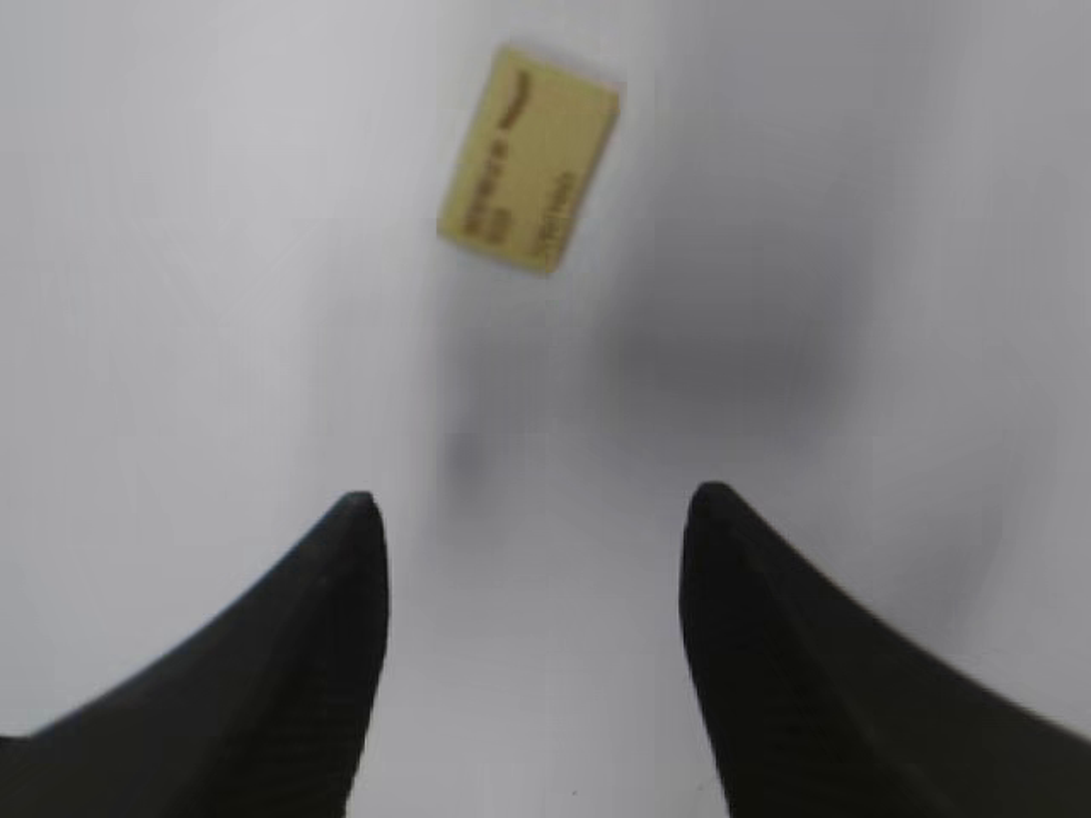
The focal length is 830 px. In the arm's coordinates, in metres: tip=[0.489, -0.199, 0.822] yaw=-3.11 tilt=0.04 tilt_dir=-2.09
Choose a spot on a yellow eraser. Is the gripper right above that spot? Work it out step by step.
Yellow eraser: at (542, 120)
Spot straight below the gripper: (531, 412)
Offset right in the image ≈ 0.002 m
Offset up in the image ≈ 0.057 m
Image right, in the arm's axes = (cos(yaw), sin(yaw)) = (cos(-3.11), sin(-3.11)) = (-1.000, -0.032)
Image up, in the arm's axes = (-sin(yaw), cos(yaw)) = (0.032, -1.000)
Move = offset right * image right + offset up * image up = 0.002 * (-1.000, -0.032) + 0.057 * (0.032, -1.000) = (0.000, -0.057) m
Target = tip + move = (0.489, -0.199) + (0.000, -0.057) = (0.489, -0.256) m
Length of the move = sqrt(0.000^2 + (-0.057)^2) = 0.057 m
Lined up (within 0.02 m)? 0.057 >= 0.02, so no
